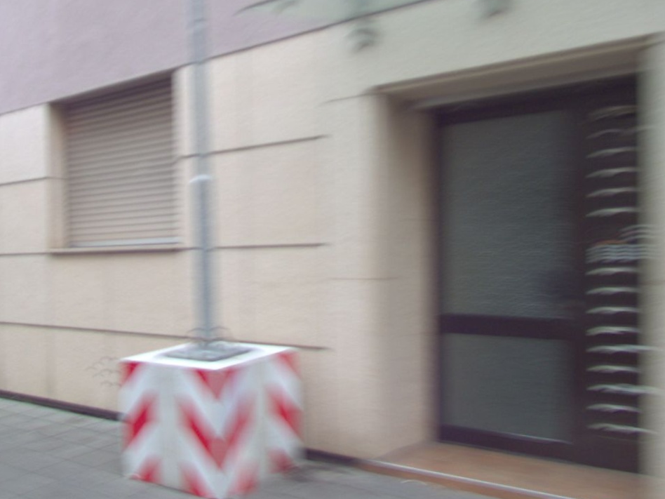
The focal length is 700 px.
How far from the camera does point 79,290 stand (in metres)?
5.77

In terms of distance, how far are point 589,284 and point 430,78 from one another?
1.48 meters

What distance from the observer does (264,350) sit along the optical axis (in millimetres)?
4508

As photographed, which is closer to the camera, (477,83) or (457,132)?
(477,83)

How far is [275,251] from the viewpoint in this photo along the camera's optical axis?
4.77 m

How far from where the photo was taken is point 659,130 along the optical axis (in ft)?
13.8

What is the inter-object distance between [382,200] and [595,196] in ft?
3.87

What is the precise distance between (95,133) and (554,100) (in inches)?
147

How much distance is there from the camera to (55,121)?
20.1 feet

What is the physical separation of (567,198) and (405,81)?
1.16 m

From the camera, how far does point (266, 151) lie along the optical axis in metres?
4.79

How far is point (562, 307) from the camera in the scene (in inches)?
178

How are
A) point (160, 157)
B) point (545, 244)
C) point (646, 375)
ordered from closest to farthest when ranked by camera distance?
point (646, 375) → point (545, 244) → point (160, 157)

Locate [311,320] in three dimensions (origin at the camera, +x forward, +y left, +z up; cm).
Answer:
(463, 14, -45)

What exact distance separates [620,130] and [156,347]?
338 cm

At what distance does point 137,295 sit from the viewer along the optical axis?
214 inches

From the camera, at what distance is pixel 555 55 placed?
4.00 meters

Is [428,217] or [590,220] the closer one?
[590,220]

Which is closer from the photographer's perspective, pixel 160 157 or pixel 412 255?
pixel 412 255

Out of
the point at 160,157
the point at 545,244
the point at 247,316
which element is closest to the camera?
the point at 545,244

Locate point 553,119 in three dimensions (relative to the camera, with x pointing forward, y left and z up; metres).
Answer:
(4.41, -1.24, 0.72)

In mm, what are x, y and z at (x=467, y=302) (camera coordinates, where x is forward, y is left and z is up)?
(4869, -860, -343)

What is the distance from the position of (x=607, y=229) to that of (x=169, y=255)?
2899 mm
